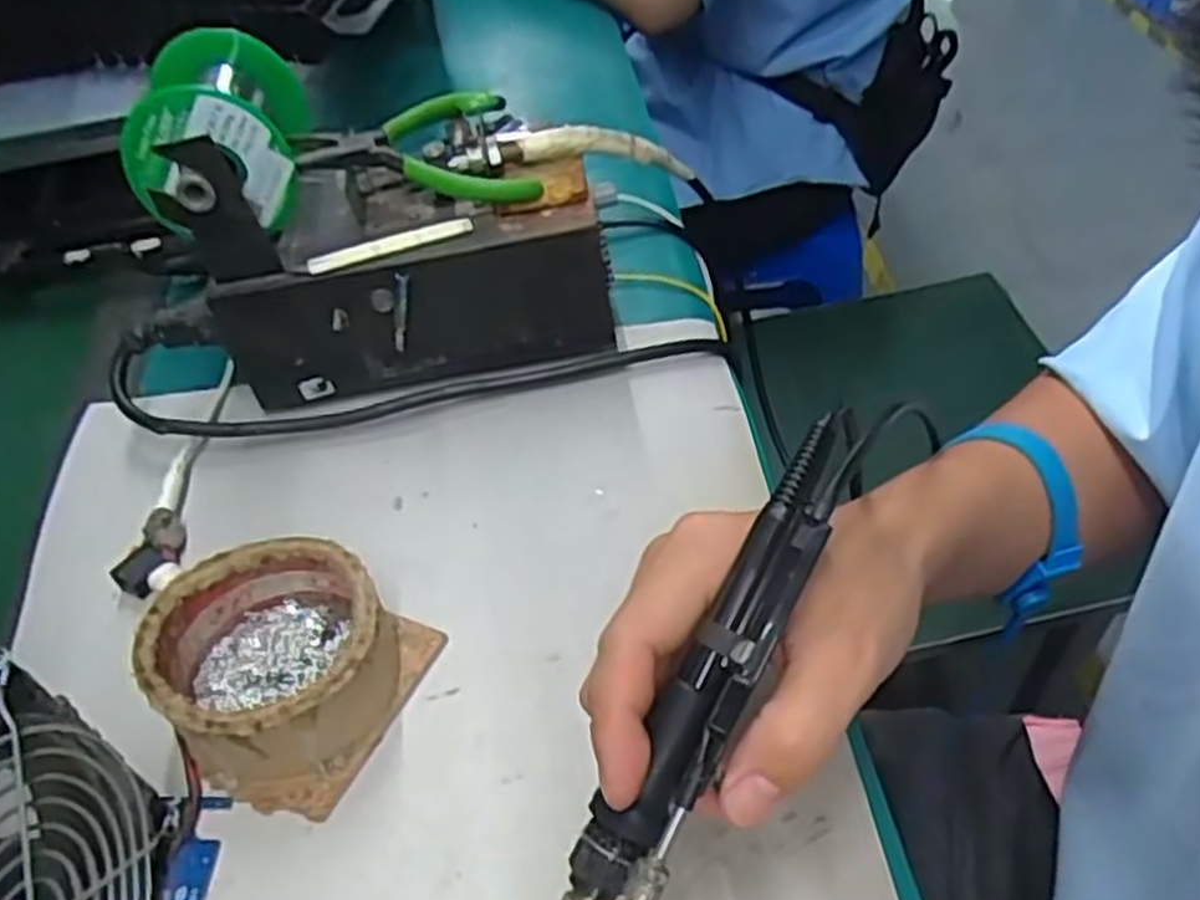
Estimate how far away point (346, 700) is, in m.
0.33
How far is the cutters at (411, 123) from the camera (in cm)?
43.9
